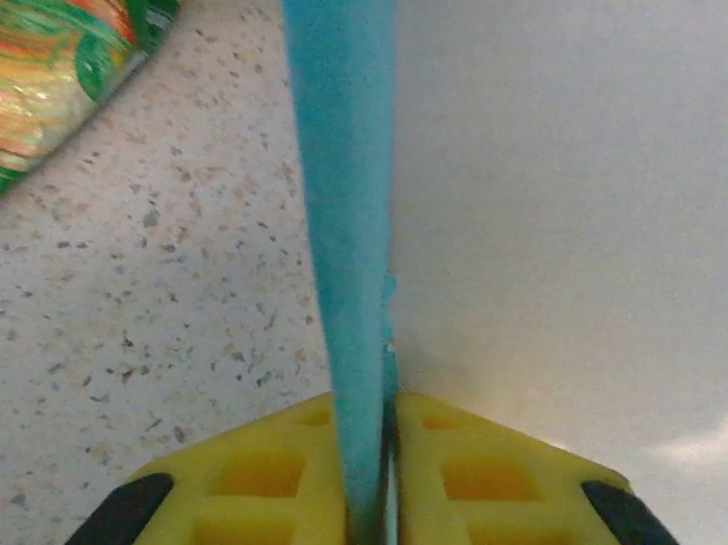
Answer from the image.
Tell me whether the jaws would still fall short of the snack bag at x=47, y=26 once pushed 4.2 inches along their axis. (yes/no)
no
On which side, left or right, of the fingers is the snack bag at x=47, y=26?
left
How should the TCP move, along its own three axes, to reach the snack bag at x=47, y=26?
left by 3.2 inches; up by 2.2 inches; forward by 2.8 inches
